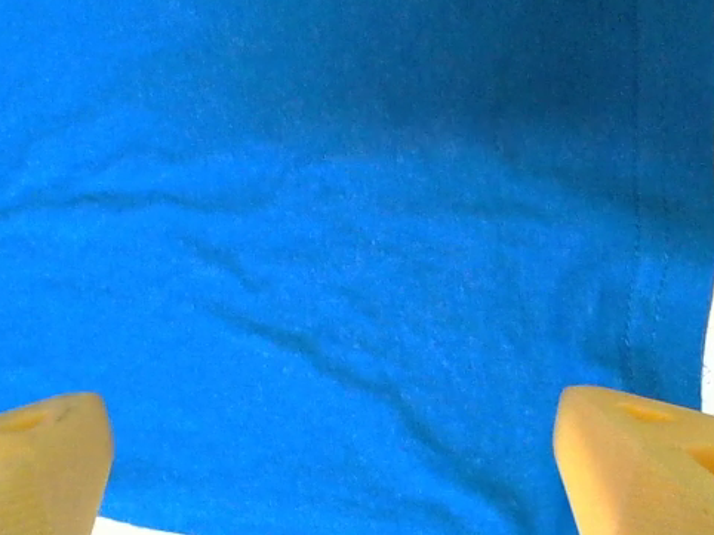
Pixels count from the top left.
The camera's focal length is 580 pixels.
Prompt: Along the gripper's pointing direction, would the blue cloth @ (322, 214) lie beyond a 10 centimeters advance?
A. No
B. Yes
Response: A.

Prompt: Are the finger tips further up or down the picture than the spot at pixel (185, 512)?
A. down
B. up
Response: B.

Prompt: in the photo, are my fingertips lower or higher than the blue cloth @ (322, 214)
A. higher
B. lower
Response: B.

